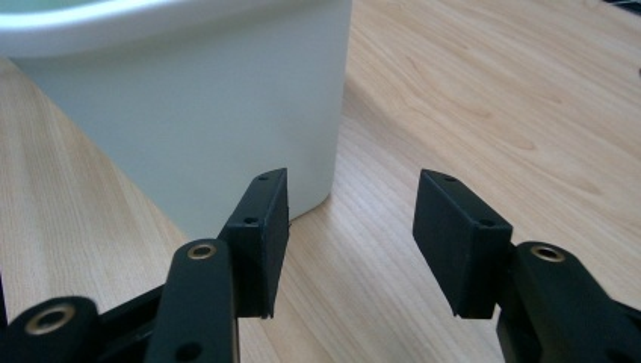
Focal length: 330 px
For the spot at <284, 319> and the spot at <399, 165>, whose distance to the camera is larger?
The spot at <399, 165>
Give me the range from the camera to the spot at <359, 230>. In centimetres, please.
About 21.4 centimetres
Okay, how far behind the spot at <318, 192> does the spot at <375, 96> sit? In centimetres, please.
About 7.8 centimetres
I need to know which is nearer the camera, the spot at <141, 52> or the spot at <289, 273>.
The spot at <141, 52>
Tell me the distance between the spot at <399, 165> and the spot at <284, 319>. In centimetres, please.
About 13.2 centimetres
